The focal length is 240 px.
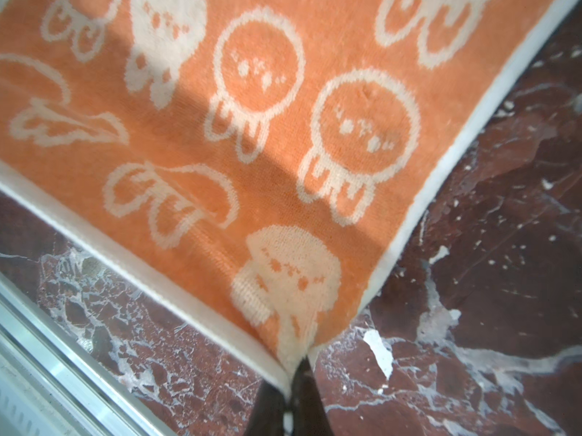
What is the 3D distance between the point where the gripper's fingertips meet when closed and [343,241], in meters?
0.06

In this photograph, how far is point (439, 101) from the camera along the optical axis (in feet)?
0.35

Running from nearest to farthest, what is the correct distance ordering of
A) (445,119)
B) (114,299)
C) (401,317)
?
(445,119)
(401,317)
(114,299)

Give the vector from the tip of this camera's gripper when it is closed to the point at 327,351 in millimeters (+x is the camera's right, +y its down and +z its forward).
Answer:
(24, 22, 49)

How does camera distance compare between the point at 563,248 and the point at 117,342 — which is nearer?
the point at 563,248

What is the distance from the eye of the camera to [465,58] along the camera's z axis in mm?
102

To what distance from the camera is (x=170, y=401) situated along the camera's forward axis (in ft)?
0.59

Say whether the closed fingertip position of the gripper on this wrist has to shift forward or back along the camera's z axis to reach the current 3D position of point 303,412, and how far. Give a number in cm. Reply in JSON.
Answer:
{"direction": "back", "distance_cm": 3.0}

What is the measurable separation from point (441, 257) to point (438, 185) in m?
0.03

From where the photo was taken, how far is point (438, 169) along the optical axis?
11.0 centimetres

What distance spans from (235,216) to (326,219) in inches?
1.81

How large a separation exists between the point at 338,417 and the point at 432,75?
0.18 meters

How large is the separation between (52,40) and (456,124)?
0.23 metres

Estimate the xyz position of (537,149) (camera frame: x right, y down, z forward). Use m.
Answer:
(0.104, -0.027, 0.106)

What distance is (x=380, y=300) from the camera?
131mm

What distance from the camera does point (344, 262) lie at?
0.12m

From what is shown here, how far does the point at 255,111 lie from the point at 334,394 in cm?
15.7

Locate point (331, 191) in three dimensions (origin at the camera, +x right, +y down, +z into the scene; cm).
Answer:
(1.9, -1.2, 12.1)

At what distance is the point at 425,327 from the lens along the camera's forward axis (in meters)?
0.13

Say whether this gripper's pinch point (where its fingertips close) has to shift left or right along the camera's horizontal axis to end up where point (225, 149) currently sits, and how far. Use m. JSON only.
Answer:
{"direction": "left", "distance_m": 0.032}

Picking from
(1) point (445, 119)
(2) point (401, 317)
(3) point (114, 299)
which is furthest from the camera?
(3) point (114, 299)

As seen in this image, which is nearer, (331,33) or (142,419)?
(331,33)

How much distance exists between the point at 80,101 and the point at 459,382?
0.837ft

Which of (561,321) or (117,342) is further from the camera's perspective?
(117,342)

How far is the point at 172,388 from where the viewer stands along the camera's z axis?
0.18m

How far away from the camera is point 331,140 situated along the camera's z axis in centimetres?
11.8

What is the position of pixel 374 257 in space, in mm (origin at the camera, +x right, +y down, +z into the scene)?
(41, 18, 121)
